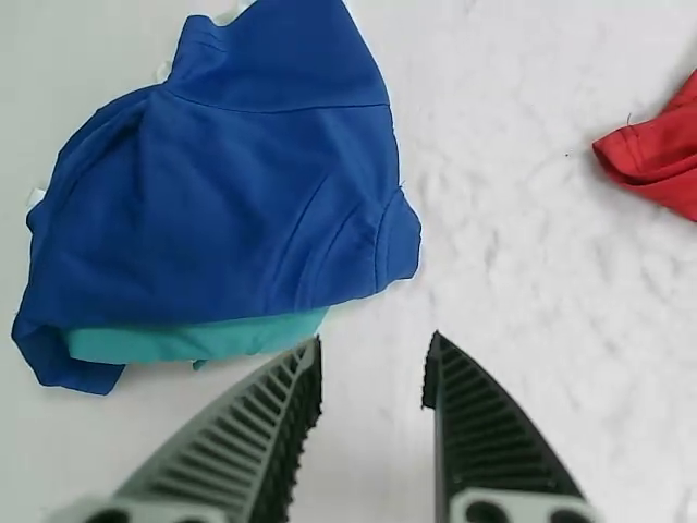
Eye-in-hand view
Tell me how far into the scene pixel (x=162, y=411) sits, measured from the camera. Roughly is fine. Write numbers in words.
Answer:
thirty-three centimetres
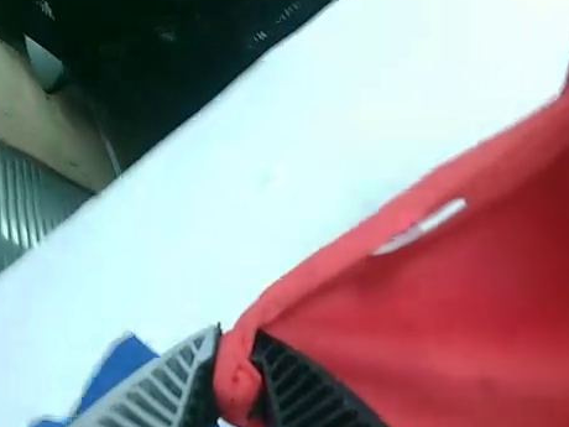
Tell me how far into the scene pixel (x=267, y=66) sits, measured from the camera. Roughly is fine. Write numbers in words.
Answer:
forty-eight centimetres
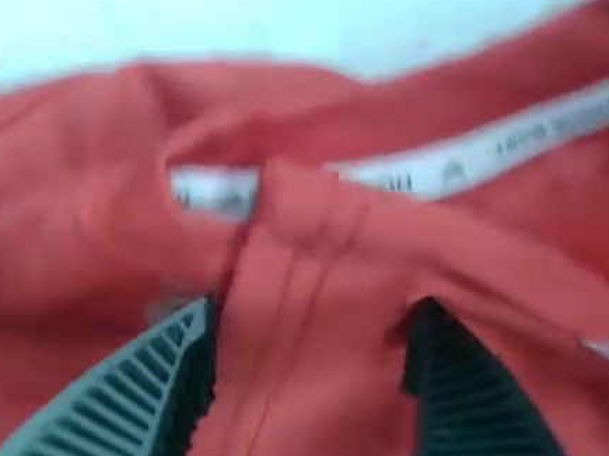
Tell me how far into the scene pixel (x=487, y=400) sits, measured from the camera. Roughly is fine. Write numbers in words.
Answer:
ten centimetres
